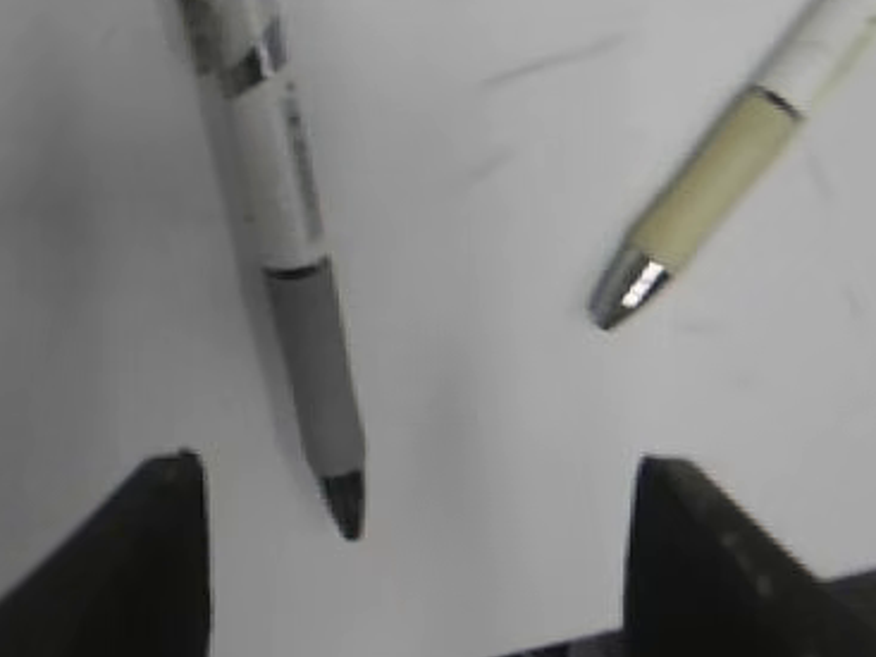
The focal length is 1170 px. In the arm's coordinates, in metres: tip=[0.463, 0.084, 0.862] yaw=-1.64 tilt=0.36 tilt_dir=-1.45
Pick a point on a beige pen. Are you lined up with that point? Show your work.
Beige pen: pixel (810, 44)
Where the gripper would land: (226, 275)
Gap right in the picture ≈ 0.119 m
Gap up in the picture ≈ 0.035 m
Picture right, in the arm's axes = (cos(yaw), sin(yaw)) = (cos(-1.64), sin(-1.64)) = (-0.069, -0.998)
Picture up, in the arm's axes = (-sin(yaw), cos(yaw)) = (0.998, -0.069)
Move = gap right × picture right + gap up × picture up = 0.119 × (-0.069, -0.998) + 0.035 × (0.998, -0.069) = (0.027, -0.121) m
Target = tip + move = (0.463, 0.084) + (0.027, -0.121) = (0.490, -0.037) m
Distance to move = √(0.027² + (-0.121)²) = 0.124 m
Lined up (within 0.02 m)? 0.124 ≥ 0.02, so no
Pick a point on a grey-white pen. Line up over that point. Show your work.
Grey-white pen: pixel (251, 127)
Where the gripper would land: (226, 275)
Gap right in the picture ≈ 0.004 m
Gap up in the picture ≈ 0.026 m
Picture right, in the arm's axes = (cos(yaw), sin(yaw)) = (cos(-1.64), sin(-1.64)) = (-0.069, -0.998)
Picture up, in the arm's axes = (-sin(yaw), cos(yaw)) = (0.998, -0.069)
Move = gap right × picture right + gap up × picture up = 0.004 × (-0.069, -0.998) + 0.026 × (0.998, -0.069) = (0.026, -0.006) m
Target = tip + move = (0.463, 0.084) + (0.026, -0.006) = (0.489, 0.078) m
Distance to move = √(0.026² + (-0.006)²) = 0.027 m
Lined up before moving (within 0.02 m)? 0.027 ≥ 0.02, so no
